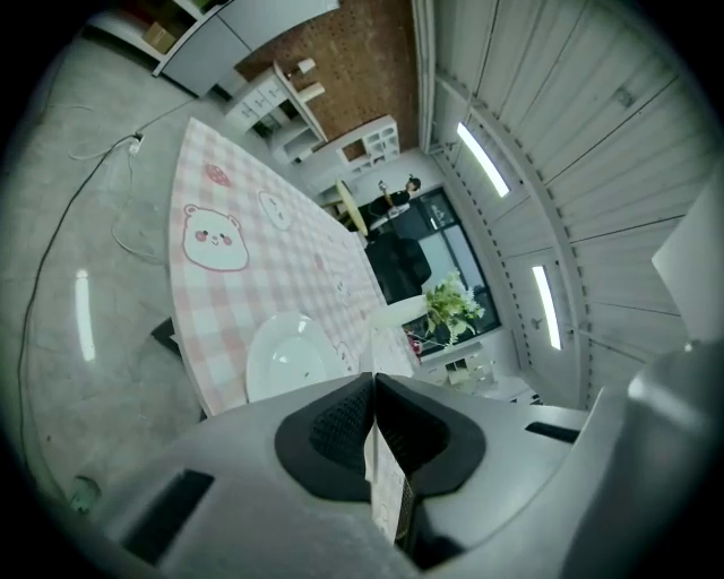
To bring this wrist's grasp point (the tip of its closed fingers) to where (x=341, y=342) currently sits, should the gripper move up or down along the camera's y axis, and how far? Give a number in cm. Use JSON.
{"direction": "down", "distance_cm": 4.4}

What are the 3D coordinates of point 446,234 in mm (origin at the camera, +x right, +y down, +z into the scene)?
(1840, -1327, 3711)

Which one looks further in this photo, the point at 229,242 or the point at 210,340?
the point at 229,242

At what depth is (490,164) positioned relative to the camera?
163.9cm

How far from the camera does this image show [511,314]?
3233 millimetres

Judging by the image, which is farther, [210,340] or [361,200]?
[361,200]

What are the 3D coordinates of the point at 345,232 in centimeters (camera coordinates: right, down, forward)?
(-9.1, -24.3, 68.2)

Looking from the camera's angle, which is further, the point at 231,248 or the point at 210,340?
the point at 231,248

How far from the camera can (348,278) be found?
20.05 inches

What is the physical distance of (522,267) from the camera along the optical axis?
97.94 inches

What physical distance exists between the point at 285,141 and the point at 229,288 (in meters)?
2.749

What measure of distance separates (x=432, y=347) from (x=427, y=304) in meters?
3.936

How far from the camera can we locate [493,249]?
10.412ft

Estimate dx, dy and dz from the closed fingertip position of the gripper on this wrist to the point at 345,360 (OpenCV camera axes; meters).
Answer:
(-0.049, 0.075, 0.193)

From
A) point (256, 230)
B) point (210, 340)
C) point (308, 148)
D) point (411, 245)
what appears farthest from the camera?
point (308, 148)

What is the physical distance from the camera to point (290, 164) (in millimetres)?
2312

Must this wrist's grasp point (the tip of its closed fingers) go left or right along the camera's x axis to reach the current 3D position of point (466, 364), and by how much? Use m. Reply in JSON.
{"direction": "right", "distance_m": 2.011}

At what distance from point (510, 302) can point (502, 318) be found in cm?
43.2

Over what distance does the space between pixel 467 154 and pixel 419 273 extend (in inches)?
122.53

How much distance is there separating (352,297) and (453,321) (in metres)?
0.298

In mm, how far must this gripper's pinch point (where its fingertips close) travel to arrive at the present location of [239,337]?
133

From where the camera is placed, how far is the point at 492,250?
3198mm

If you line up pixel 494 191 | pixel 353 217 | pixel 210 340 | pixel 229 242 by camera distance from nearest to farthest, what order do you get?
pixel 210 340 < pixel 229 242 < pixel 353 217 < pixel 494 191

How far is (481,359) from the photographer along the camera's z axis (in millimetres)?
2994

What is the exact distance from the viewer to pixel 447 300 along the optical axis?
44.9 centimetres

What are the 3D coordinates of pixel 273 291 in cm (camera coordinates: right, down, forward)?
(-12.2, 0.0, 20.5)

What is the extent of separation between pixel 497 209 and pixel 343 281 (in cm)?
349.1
